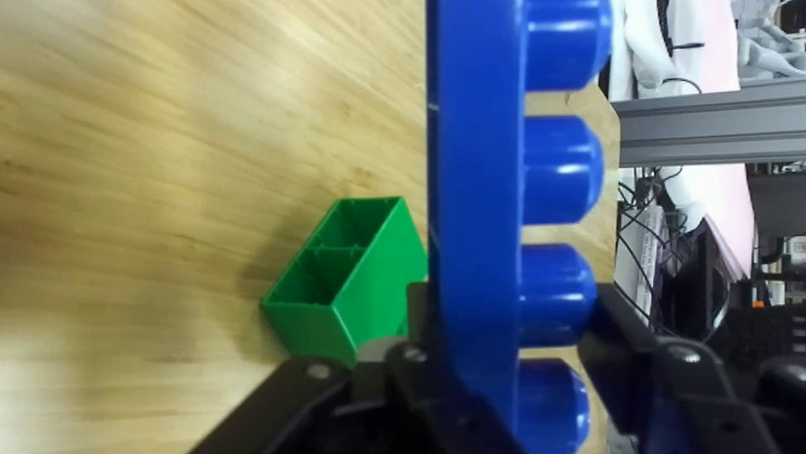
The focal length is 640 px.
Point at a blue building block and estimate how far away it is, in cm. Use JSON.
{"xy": [518, 20], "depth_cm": 12.6}
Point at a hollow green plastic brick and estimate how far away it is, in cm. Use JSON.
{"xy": [334, 302], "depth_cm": 21.2}
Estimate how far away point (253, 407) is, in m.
0.108
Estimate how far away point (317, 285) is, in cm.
23.5
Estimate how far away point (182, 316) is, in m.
0.194
